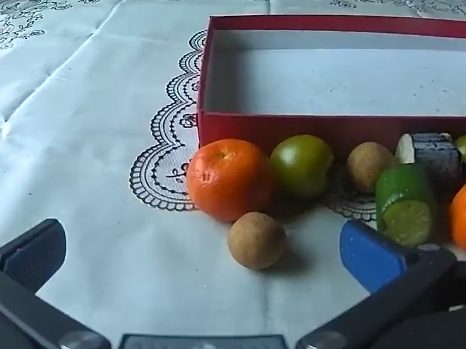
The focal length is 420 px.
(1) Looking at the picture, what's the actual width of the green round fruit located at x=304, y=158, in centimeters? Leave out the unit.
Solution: 3
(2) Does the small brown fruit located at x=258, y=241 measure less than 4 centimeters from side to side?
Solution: yep
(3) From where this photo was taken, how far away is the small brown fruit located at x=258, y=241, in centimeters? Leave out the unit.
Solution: 18
